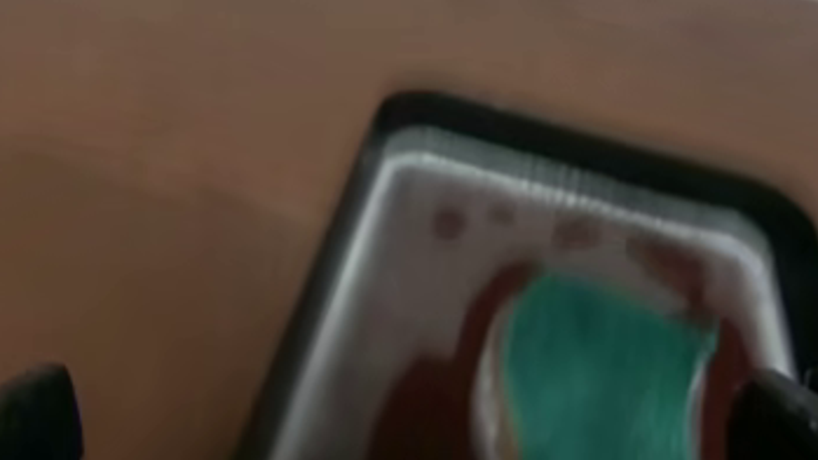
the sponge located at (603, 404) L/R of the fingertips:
Right.
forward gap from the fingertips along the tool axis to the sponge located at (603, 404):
0.121 m.
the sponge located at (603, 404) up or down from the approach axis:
Down.
